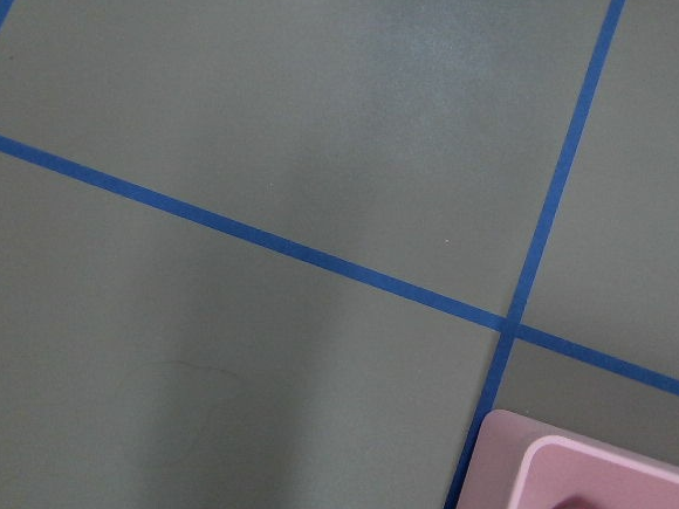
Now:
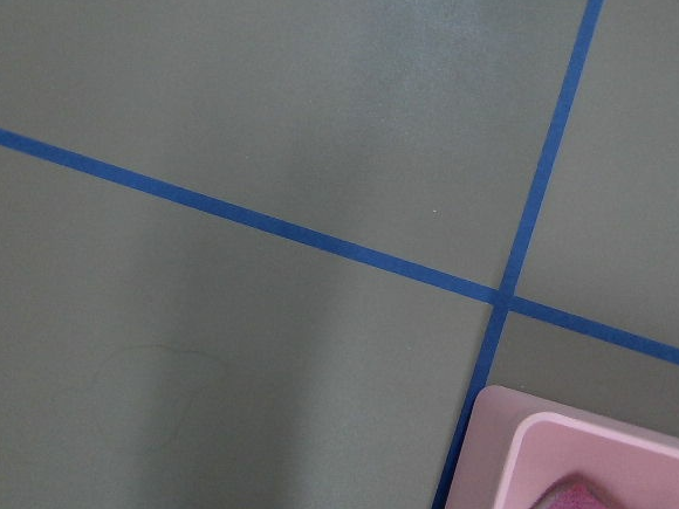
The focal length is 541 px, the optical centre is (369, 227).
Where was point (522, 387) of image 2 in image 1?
[527, 413]
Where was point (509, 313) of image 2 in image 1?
[516, 340]
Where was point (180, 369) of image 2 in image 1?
[199, 384]
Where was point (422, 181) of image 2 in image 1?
[435, 212]
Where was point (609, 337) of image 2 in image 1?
[610, 366]
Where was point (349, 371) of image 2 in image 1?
[361, 392]
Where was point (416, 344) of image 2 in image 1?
[426, 368]
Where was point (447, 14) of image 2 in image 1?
[463, 56]
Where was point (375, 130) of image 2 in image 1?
[392, 162]
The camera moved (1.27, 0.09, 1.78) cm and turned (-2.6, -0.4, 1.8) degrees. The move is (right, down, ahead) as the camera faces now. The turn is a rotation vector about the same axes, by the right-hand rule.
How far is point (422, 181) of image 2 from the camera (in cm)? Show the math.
Same point in image 1: (435, 212)
Lens distortion: small
Corrected for the turn = (435, 212) rotated by (2.6, 0.4, -1.8) degrees = (438, 185)
Parallax in x = 438 - 422 = 16 px
Pixels from centre = 438 - 369 = 69 px
Depth = (focal length * move right - pixels from centre * move ahead) / parallax = (541 * 1.27 - 69 * 1.78) / 16 = (687.07 - 122.82) / 16 = 564.25 / 16 = 35.3 cm
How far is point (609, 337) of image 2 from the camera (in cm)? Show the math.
Same point in image 1: (610, 366)
Lens distortion: small
Corrected for the turn = (610, 366) rotated by (2.6, 0.4, -1.8) degrees = (616, 333)
Parallax in x = 616 - 609 = 7 px, too small to triangulate
Depth ~ 34.7 cm
